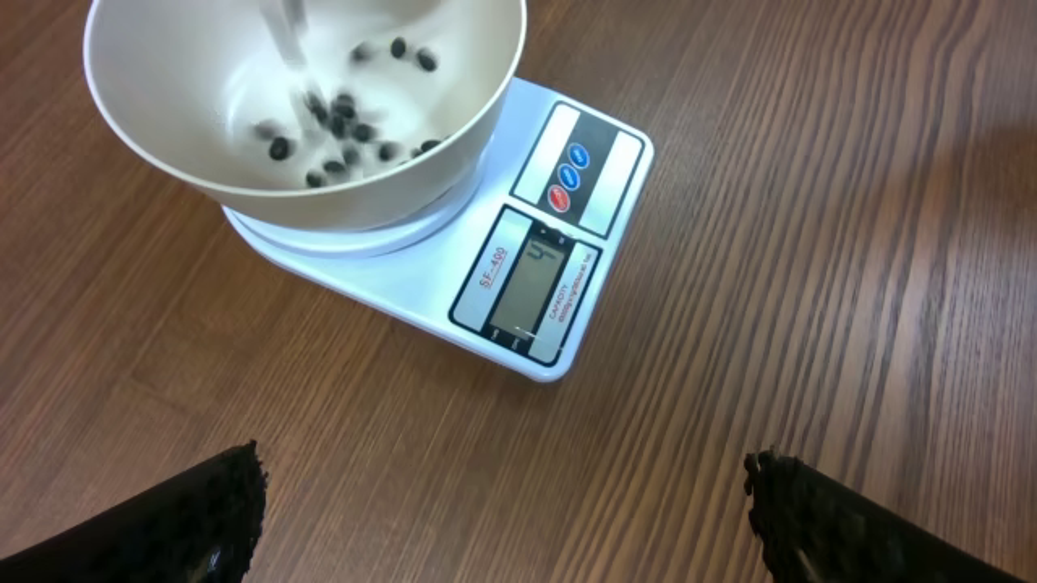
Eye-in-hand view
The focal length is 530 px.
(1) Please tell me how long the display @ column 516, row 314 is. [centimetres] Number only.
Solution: 4.9
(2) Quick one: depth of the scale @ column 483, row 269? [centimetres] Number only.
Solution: 25.6
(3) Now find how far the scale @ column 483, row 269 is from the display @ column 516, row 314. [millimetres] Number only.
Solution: 27
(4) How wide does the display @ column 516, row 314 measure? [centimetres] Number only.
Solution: 2.0
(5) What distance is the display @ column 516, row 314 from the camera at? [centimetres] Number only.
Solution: 25.2
